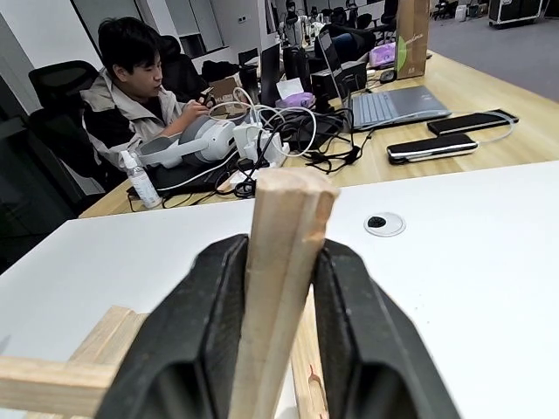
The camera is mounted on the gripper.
Depth to the wooden leg @ (288, 210), please. Measure in m. Round it. The depth is 0.08 m.
Find the distance between the point at (58, 322) and the camera. Measure in m. Round it. It's roughly 0.37 m from the lens.
camera to the point at (426, 292) distance pls
Measure in m. Round it. Its depth is about 0.28 m.
Need depth of the point at (503, 106) from the camera. Measure in m. Round it. That's 0.56 m.
Tell me which of the point at (407, 92) and the point at (540, 300) is more distant from the lens. The point at (407, 92) is the more distant one.
